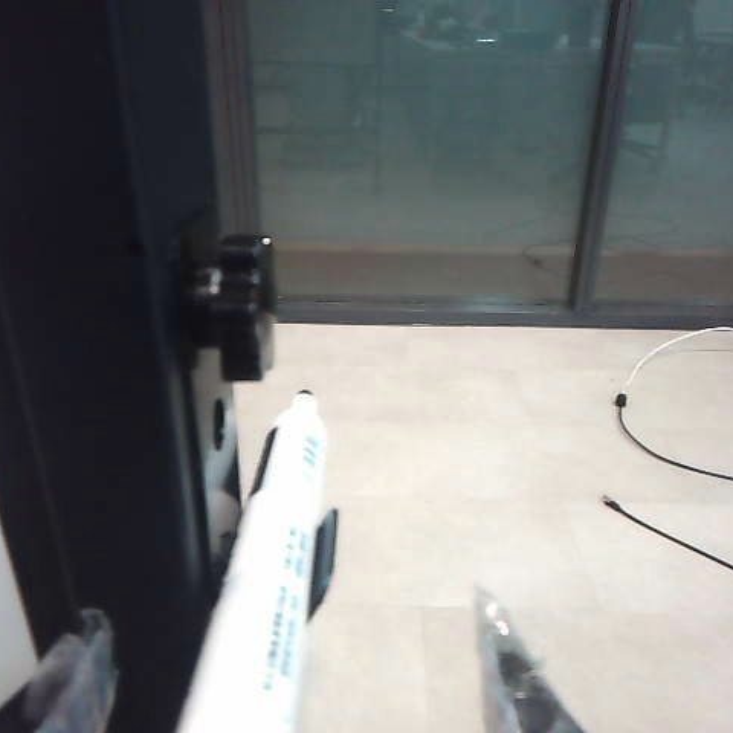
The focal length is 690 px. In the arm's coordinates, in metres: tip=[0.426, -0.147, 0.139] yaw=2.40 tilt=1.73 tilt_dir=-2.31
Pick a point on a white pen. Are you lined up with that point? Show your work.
White pen: at (277, 567)
Going straight down, the gripper lands at: (295, 658)
Gap right in the image ≈ -0.004 m
Gap up in the image ≈ 0.018 m
Image right, in the arm's axes = (cos(yaw), sin(yaw)) = (cos(2.40), sin(2.40)) = (-0.737, 0.675)
Image up, in the arm's axes = (-sin(yaw), cos(yaw)) = (-0.675, -0.737)
Move = gap right × image right + gap up × image up = -0.004 × (-0.737, 0.675) + 0.018 × (-0.675, -0.737) = (-0.009, -0.016) m
Goal = tip + move = (0.426, -0.147) + (-0.009, -0.016) = (0.417, -0.163) m
Distance to move = √((-0.009)² + (-0.016)²) = 0.018 m
Lined up (within 0.02 m)? 0.018 < 0.02, so yes
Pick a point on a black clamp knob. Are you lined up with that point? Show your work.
Black clamp knob: at (237, 298)
Going straight down, the gripper lands at: (295, 658)
Gap right in the image ≈ -0.008 m
Gap up in the image ≈ 0.017 m
Image right, in the arm's axes = (cos(yaw), sin(yaw)) = (cos(2.40), sin(2.40)) = (-0.737, 0.675)
Image up, in the arm's axes = (-sin(yaw), cos(yaw)) = (-0.675, -0.737)
Move = gap right × image right + gap up × image up = -0.008 × (-0.737, 0.675) + 0.017 × (-0.675, -0.737) = (-0.006, -0.018) m
Goal = tip + move = (0.426, -0.147) + (-0.006, -0.018) = (0.420, -0.165) m
Distance to move = √((-0.006)² + (-0.018)²) = 0.019 m
Lined up (within 0.02 m)? 0.019 < 0.02, so yes
